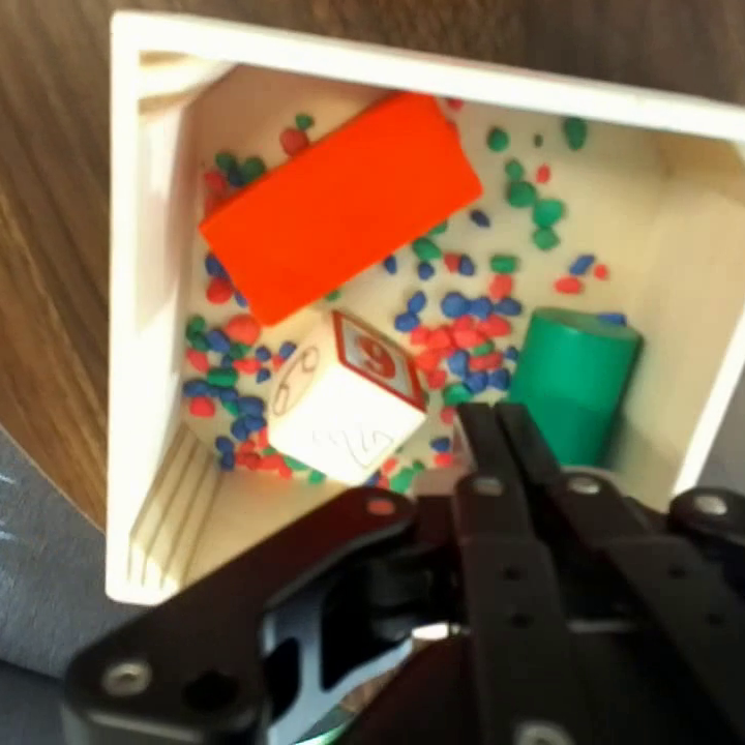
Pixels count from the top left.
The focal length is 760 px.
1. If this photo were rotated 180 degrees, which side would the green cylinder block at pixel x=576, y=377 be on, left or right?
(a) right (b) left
b
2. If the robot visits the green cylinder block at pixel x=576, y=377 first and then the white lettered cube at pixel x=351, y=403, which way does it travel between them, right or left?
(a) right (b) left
b
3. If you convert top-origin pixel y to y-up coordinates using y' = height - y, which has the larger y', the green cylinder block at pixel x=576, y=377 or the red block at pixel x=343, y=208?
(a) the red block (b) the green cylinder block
a
